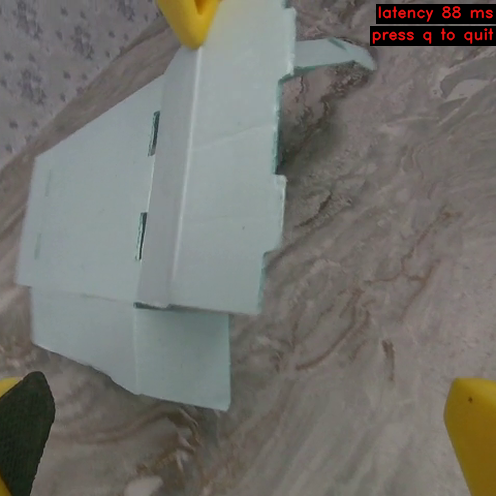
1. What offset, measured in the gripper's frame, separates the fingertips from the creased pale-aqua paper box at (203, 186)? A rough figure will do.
left by 0.01 meters, up by 0.04 meters, forward by 0.05 meters
